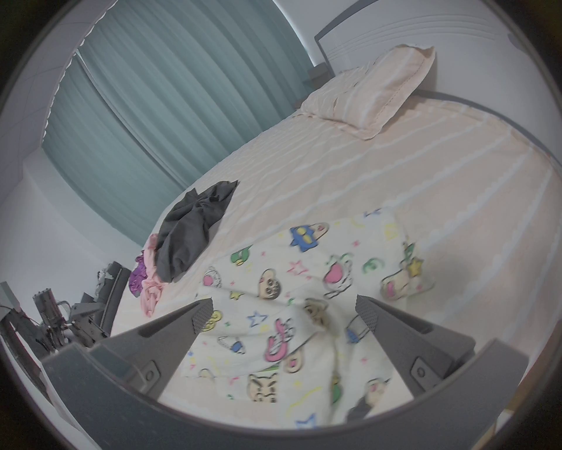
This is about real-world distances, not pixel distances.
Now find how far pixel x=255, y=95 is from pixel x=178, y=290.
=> 149.8 cm.
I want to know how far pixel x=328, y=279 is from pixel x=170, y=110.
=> 173.6 cm.
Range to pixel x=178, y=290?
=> 34.1 cm.
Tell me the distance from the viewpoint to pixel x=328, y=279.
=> 16.6 cm.
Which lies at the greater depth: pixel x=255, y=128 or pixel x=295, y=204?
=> Pixel x=255, y=128.
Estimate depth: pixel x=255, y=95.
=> 106.2 cm.
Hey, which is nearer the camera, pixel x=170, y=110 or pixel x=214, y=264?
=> Pixel x=214, y=264.
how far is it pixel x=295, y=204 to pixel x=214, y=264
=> 19.5 cm.
